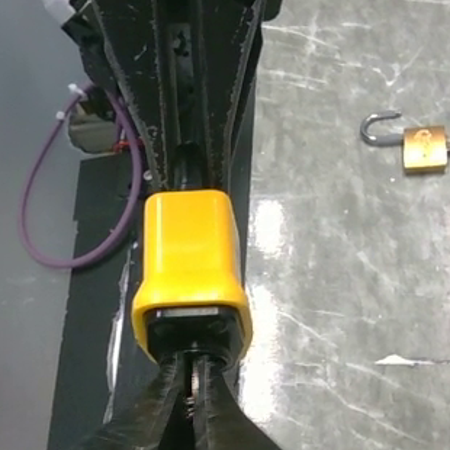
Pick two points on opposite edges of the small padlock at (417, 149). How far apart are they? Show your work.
True size ~ 4.0 cm
Endpoints: (410, 174), (424, 126)
Size in pixels = sqrt((424 - 410)**2 + (174 - 126)**2) = 50 px
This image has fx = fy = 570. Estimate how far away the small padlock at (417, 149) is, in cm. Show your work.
Distance from the camera = focal length * true size / size in pixels = 570 * 4.0 / 50 = 45.6 cm
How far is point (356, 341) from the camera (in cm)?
42.3
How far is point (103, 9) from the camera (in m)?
0.138
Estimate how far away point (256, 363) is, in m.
0.440
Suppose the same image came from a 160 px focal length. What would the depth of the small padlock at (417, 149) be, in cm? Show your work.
Distance from the camera = focal length * true size / size in pixels = 160 * 4.0 / 50 = 12.8 cm
